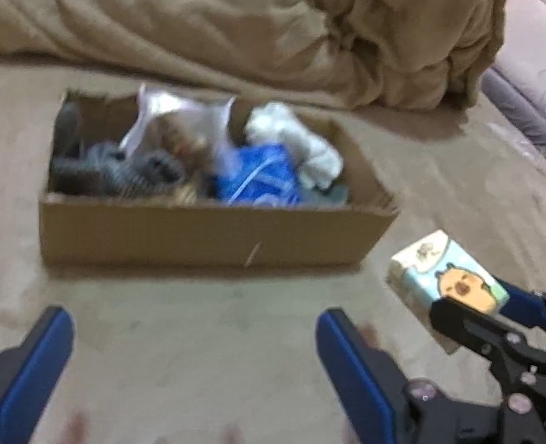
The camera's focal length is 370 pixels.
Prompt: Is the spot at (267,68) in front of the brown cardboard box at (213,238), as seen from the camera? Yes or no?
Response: no

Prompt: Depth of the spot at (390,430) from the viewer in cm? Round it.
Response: 7

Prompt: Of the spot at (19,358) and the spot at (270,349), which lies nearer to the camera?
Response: spot at (19,358)

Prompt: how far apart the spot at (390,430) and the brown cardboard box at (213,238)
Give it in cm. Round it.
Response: 18

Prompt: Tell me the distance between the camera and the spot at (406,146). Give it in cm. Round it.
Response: 55

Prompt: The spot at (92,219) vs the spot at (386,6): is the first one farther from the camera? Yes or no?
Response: no

